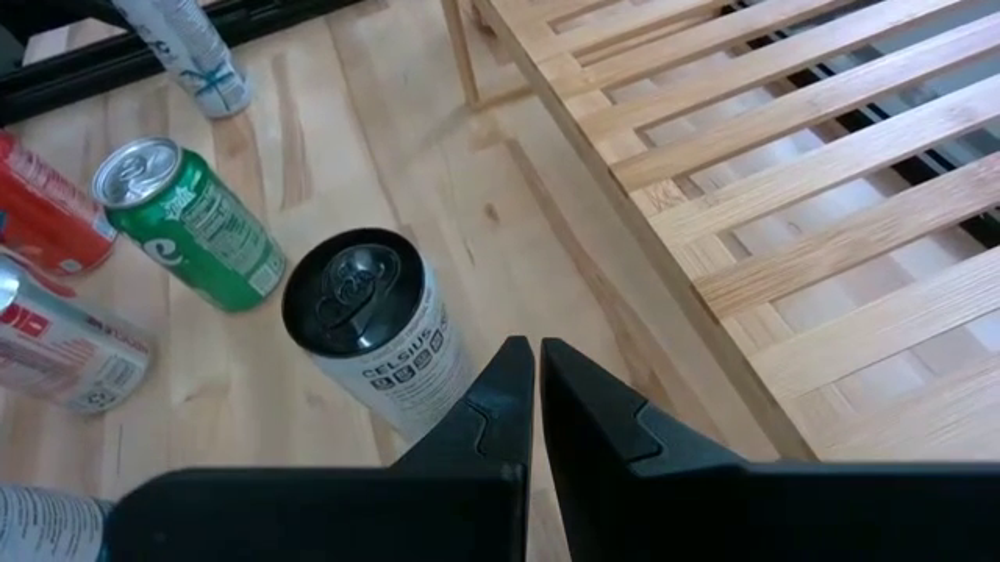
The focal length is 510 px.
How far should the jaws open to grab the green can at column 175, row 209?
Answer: 6.2 centimeters
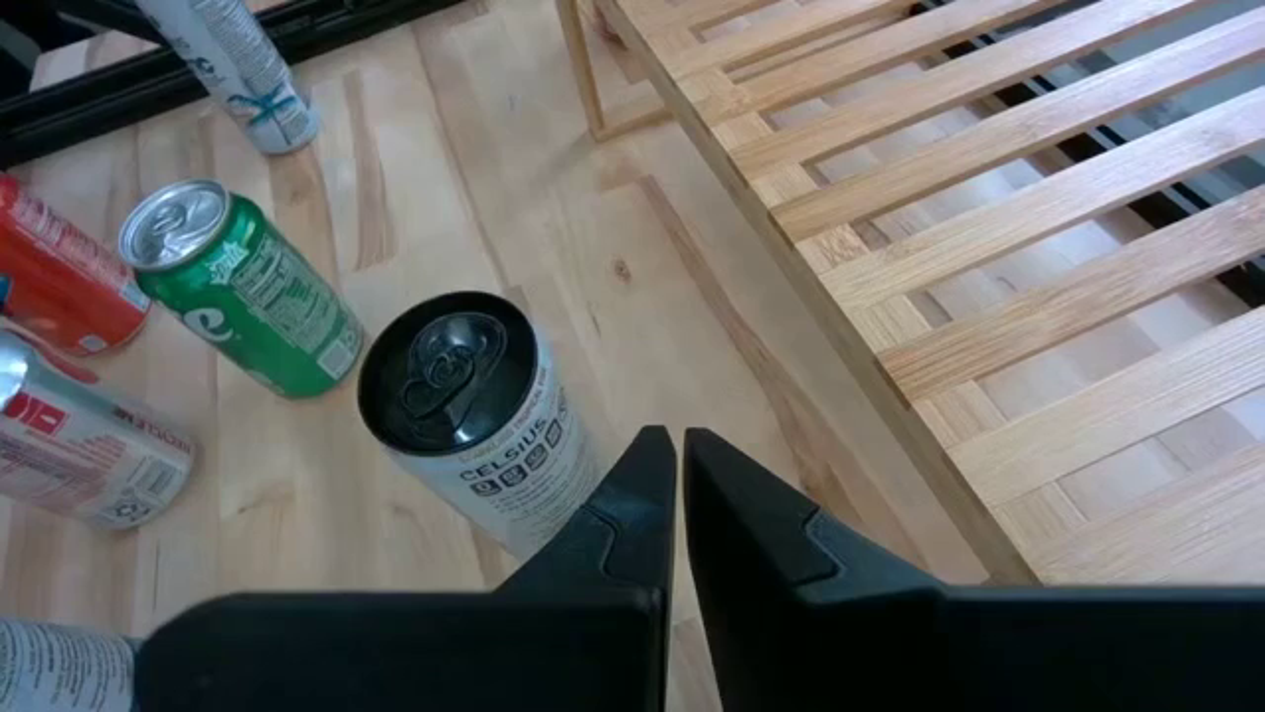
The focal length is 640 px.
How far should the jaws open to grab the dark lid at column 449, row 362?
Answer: 5.4 centimeters
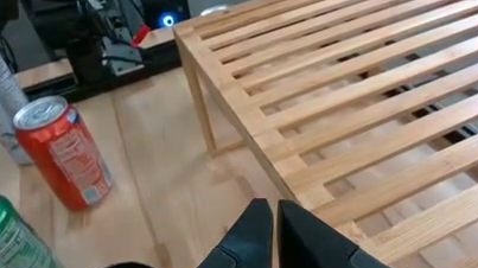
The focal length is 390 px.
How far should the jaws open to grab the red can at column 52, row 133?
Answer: 5.9 centimeters
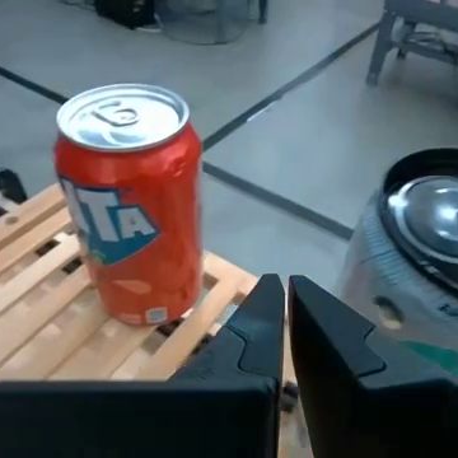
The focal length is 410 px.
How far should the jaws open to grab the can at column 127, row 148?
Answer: 5.7 centimeters
